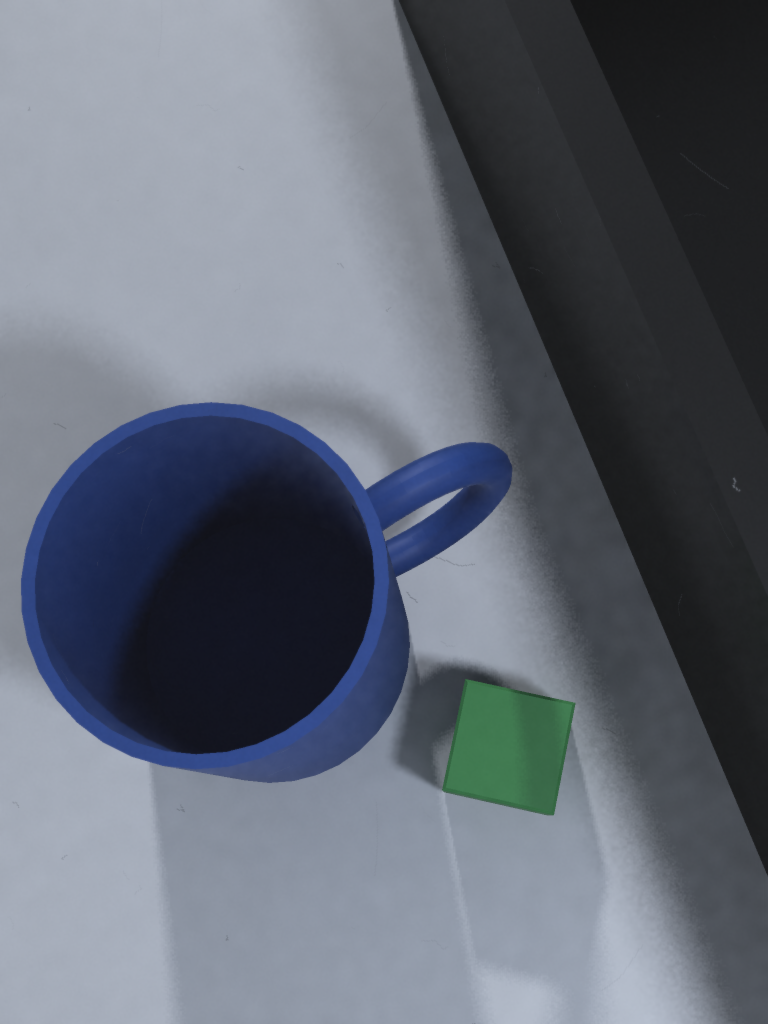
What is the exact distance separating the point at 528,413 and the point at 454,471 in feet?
0.337

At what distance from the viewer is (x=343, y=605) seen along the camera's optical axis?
39.6 cm

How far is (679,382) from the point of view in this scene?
284 millimetres

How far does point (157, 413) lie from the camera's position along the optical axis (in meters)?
0.301

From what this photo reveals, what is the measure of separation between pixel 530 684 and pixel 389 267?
0.131 metres

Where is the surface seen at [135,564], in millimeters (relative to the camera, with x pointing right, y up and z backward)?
(-65, -14, -367)

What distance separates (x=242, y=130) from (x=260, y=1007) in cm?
25.8

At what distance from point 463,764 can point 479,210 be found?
0.554 feet

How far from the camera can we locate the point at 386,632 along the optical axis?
0.990 ft

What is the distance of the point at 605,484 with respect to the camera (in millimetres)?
399

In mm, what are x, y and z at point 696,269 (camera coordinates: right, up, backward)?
(92, 71, -412)

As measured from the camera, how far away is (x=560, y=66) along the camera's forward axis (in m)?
0.301

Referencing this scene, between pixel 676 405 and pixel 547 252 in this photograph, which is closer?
pixel 676 405

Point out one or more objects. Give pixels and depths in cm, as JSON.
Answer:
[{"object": "mug", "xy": [236, 588], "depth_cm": 39.9}]

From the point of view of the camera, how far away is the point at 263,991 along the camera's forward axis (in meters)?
0.379

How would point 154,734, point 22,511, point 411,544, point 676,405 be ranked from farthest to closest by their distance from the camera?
point 22,511 > point 411,544 > point 154,734 > point 676,405

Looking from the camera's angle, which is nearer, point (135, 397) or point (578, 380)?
point (578, 380)

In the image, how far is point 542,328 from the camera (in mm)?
406
